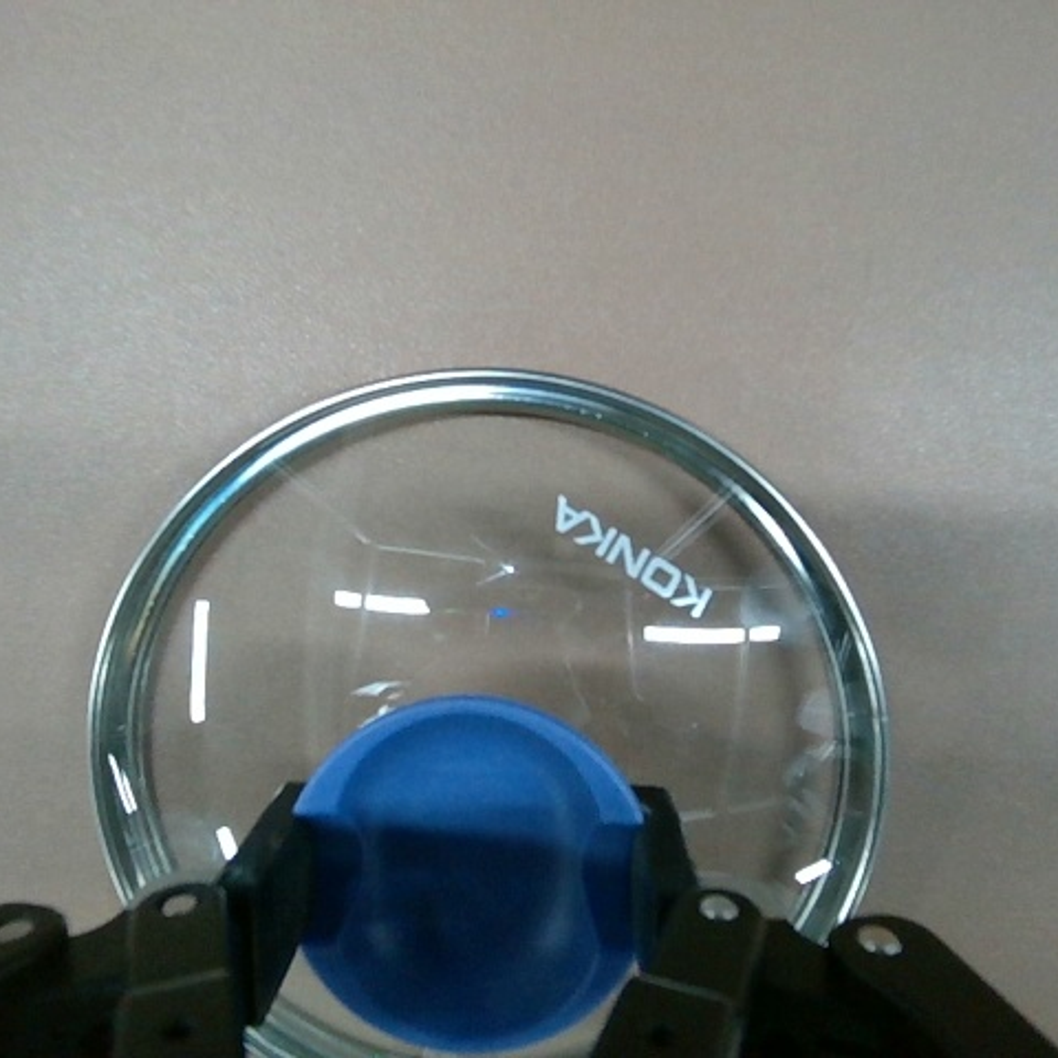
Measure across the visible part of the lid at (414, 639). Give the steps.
Physical span ≈ 16.5 cm
Endpoints: (108, 623), (876, 665)
Span in the image = √((876 − 108)² + (665 − 623)²) = 769 px
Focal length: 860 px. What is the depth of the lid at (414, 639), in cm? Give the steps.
Depth = focal length × physical span ÷ span in the image = 860 × 16.5 ÷ 769 = 18.5 cm
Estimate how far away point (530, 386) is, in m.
0.184
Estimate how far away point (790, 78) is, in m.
0.184
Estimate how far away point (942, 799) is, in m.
0.201
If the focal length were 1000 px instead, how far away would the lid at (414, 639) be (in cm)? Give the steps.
Depth = focal length × physical span ÷ span in the image = 1000 × 16.5 ÷ 769 = 21.5 cm
